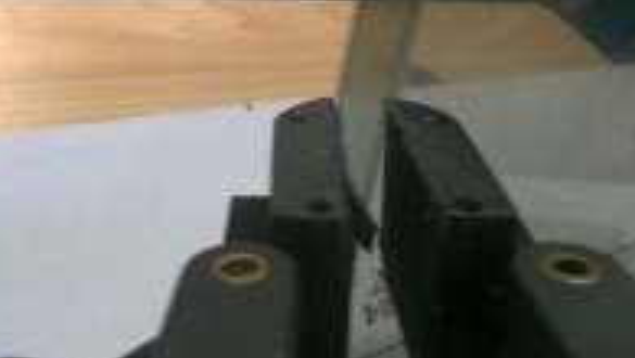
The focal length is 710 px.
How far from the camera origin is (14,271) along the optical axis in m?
0.190

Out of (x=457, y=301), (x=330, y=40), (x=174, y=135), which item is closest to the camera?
(x=457, y=301)

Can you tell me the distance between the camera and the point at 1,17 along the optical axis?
29.2 cm

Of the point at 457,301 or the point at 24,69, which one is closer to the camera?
the point at 457,301

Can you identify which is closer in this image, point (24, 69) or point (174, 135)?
point (174, 135)

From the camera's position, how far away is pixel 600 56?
193 millimetres

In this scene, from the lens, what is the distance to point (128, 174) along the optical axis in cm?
23.3

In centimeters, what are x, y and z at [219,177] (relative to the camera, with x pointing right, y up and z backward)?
(-3.5, 0.1, -25.1)

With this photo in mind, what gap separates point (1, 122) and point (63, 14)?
7.9cm

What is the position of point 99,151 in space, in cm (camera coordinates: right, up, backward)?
(-7.4, 0.9, -23.5)

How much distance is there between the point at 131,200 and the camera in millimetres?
226

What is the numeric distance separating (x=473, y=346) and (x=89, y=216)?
158 millimetres

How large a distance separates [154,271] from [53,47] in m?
0.134

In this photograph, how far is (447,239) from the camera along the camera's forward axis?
0.257 ft

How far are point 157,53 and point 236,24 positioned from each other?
0.202 ft

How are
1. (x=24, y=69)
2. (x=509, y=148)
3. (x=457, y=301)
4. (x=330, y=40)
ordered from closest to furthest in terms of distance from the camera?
(x=457, y=301)
(x=509, y=148)
(x=24, y=69)
(x=330, y=40)

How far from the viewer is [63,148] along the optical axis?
8.98 inches

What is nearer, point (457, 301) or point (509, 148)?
point (457, 301)

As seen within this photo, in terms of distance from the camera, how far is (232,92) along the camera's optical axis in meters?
0.330

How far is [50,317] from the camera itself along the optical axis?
0.185 meters

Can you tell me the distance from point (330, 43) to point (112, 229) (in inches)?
8.61

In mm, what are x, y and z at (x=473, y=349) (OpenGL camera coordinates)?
(18, -20, -83)
